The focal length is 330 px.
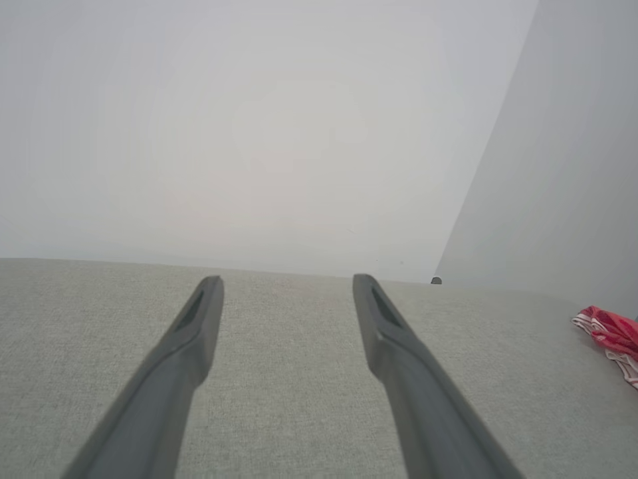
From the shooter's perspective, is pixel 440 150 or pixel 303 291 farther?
pixel 440 150

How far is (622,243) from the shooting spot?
101.8 cm

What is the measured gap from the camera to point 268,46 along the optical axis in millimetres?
540

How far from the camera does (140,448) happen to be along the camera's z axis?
53 mm

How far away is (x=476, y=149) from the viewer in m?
0.724

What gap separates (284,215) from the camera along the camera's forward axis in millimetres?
677

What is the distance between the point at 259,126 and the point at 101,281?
1.214ft

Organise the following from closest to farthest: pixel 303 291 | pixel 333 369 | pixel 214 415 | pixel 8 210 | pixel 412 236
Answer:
1. pixel 214 415
2. pixel 333 369
3. pixel 303 291
4. pixel 8 210
5. pixel 412 236

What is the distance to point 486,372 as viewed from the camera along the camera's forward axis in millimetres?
362

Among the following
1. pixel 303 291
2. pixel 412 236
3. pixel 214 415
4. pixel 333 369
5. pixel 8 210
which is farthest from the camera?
pixel 412 236

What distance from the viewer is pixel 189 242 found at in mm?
650

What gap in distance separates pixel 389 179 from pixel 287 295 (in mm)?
390

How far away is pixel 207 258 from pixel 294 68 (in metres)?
0.405

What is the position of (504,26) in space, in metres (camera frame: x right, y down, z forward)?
(0.355, -0.409, 0.629)

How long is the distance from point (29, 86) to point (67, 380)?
506mm

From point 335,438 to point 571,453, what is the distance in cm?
21.3

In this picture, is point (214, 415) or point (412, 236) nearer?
point (214, 415)

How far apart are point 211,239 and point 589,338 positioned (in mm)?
655

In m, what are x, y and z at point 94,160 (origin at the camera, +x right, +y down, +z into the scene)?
(-0.401, -0.140, 0.543)

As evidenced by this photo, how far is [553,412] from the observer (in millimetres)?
331

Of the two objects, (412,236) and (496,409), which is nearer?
(496,409)

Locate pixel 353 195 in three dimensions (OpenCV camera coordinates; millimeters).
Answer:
(71, -93, 697)

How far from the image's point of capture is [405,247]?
0.787 m
